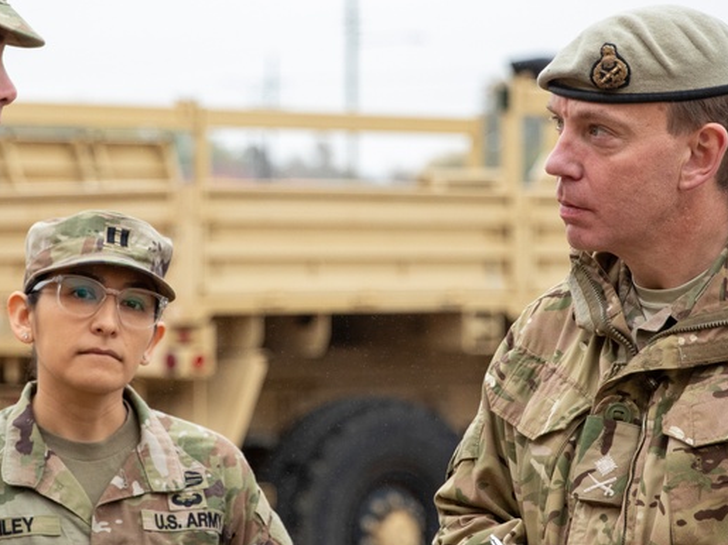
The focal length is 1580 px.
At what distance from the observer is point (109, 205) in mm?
5892

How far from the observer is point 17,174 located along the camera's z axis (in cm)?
691

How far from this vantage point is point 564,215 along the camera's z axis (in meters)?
2.45

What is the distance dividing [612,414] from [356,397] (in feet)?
13.5

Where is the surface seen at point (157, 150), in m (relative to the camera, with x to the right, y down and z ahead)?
(-0.97, -0.58, 7.41)

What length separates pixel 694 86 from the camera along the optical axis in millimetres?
2357

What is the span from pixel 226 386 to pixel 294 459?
49 centimetres

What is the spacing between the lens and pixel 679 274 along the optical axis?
8.03 feet

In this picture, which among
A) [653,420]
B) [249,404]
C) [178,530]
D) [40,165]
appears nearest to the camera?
[653,420]

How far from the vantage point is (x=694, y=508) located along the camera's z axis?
2261mm

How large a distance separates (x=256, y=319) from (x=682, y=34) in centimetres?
381

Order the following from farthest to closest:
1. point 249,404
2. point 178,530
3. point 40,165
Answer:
point 40,165, point 249,404, point 178,530

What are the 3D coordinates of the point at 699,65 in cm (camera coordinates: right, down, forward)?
(49, -31, 236)

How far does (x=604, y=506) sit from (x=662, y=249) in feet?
1.31

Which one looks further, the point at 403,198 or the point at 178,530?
the point at 403,198

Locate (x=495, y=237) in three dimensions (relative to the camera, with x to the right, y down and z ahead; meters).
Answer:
(0.54, -0.14, 6.57)

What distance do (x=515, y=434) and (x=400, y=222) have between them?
3.82 meters

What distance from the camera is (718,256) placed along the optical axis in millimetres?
2424

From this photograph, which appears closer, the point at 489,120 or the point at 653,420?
the point at 653,420

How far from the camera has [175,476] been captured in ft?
9.34

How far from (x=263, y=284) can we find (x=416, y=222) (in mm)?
745

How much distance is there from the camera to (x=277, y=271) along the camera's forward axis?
19.9ft

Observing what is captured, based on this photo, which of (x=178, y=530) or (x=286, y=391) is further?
(x=286, y=391)
